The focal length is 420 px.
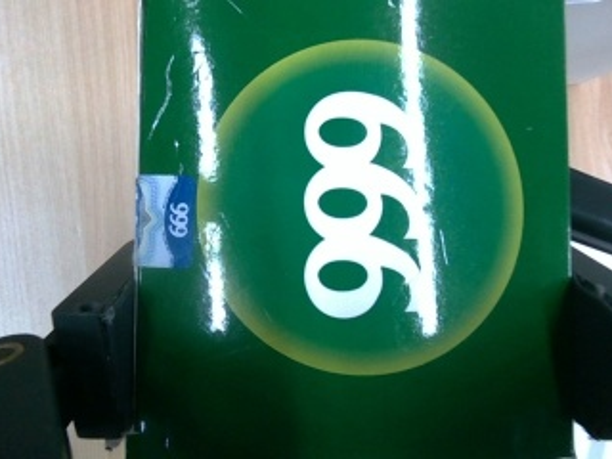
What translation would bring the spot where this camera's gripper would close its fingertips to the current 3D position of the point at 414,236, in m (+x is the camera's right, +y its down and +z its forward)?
(0.010, -0.005, -0.037)

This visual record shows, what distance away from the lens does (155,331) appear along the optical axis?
7.4 cm

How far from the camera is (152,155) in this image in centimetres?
7.4

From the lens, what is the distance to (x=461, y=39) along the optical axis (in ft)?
0.246

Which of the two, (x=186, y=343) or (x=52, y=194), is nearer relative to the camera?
(x=186, y=343)

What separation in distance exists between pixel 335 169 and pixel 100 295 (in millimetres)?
45

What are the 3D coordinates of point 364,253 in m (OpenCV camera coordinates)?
(0.010, 0.004, 0.075)

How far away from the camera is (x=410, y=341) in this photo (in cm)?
7.5

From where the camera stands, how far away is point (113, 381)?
0.068 metres

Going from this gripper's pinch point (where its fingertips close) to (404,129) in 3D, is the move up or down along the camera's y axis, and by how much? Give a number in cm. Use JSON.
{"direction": "up", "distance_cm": 2.5}

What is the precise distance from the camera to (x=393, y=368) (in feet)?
0.246

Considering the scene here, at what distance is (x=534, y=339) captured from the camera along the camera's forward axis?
76 mm

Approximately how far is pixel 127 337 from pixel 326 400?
1.44 inches

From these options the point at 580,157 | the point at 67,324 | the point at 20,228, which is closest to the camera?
the point at 67,324

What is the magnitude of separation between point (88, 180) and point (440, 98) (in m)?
0.190

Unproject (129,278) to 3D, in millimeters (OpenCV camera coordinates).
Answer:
(-32, 9, 75)

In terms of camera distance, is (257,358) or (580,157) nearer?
(257,358)

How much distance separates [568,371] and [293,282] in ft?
0.176

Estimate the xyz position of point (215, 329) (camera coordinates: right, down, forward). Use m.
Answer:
(-0.016, 0.018, 0.074)

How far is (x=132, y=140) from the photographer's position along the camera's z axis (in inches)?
8.46

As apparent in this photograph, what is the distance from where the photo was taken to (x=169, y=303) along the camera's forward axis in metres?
0.074

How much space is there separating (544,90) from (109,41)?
21.4 cm

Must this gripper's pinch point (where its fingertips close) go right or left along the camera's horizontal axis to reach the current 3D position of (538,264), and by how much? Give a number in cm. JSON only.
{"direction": "right", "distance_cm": 3.3}

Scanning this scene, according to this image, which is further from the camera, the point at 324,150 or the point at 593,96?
the point at 593,96

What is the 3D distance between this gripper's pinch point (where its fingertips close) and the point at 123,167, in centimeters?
14.9

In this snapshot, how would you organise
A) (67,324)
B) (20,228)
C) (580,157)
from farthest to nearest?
(580,157) > (20,228) > (67,324)
